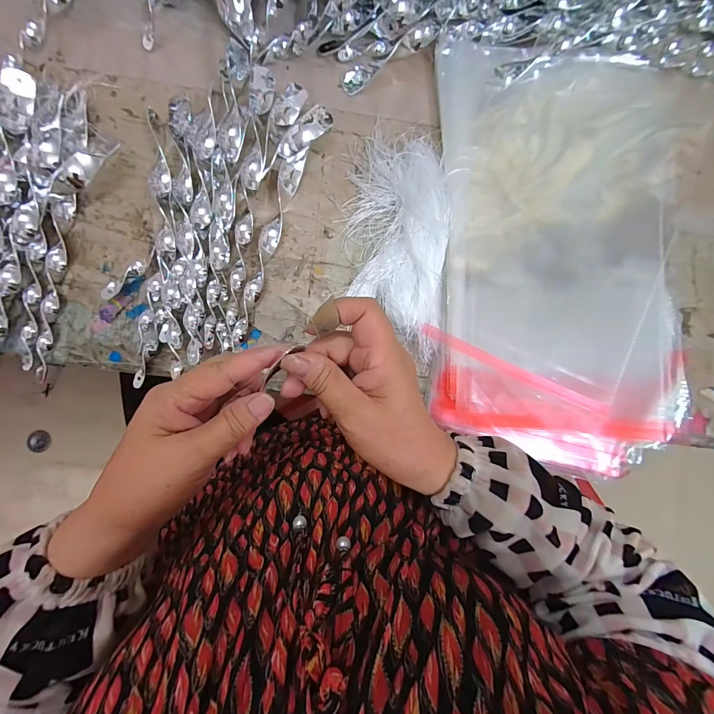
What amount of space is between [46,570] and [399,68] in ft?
1.79

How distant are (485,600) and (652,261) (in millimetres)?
388

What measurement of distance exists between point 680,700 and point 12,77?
2.155 ft

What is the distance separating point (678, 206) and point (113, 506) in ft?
1.92

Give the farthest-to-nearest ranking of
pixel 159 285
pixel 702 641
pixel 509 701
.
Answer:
pixel 159 285
pixel 702 641
pixel 509 701

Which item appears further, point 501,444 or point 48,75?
point 48,75

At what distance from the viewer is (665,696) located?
0.16 meters

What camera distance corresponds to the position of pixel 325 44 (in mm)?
372

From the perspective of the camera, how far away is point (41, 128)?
31.2cm

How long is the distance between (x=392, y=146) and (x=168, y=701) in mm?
464

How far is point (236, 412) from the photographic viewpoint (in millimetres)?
200

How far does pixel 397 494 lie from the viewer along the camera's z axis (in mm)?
258

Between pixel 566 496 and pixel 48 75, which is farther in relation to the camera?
pixel 48 75

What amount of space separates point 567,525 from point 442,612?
4.35 inches

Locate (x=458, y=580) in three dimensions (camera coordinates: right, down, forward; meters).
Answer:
(0.060, 0.133, 0.195)

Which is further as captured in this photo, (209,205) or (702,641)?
(209,205)

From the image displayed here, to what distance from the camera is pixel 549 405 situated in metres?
0.34

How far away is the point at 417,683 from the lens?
0.15 m

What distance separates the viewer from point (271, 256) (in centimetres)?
34.7

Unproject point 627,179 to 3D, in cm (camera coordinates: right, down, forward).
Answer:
(30.8, -20.2, 37.5)

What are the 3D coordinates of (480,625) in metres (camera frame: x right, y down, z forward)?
(0.065, 0.141, 0.173)

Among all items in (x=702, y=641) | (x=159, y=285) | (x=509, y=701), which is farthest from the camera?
(x=159, y=285)

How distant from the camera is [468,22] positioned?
357mm
